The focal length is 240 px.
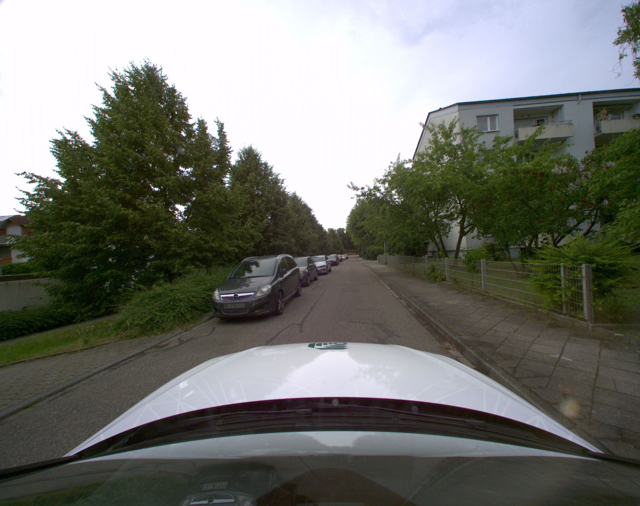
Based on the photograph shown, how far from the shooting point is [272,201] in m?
18.9

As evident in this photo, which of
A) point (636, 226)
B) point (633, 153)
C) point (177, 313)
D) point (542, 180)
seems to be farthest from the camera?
point (542, 180)

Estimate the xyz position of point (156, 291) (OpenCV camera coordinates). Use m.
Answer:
(-4.39, 1.03, 6.25)

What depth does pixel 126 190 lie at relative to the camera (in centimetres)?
890

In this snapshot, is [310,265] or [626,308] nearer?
[626,308]

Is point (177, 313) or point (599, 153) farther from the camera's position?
point (177, 313)

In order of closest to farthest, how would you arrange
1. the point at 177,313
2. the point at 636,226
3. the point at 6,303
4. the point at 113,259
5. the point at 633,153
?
the point at 633,153, the point at 636,226, the point at 177,313, the point at 113,259, the point at 6,303

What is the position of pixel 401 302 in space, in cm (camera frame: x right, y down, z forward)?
(231, 150, 722)

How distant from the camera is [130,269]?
342 inches

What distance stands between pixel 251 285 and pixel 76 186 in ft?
23.6

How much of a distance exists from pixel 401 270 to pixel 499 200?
873 centimetres

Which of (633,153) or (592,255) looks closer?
(633,153)

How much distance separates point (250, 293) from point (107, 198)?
5907mm

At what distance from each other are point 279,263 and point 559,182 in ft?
30.1

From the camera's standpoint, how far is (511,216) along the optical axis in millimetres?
7638

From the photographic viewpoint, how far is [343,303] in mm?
7279

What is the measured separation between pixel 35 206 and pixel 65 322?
604 cm

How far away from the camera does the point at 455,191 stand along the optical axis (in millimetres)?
10222

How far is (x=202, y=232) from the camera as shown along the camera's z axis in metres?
10.9

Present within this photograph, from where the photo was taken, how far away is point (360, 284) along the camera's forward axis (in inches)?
442

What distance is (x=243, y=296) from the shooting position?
5.78 metres

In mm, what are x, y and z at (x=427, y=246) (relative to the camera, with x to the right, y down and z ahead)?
(9530, -424, 22238)

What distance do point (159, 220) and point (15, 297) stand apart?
8.90 metres
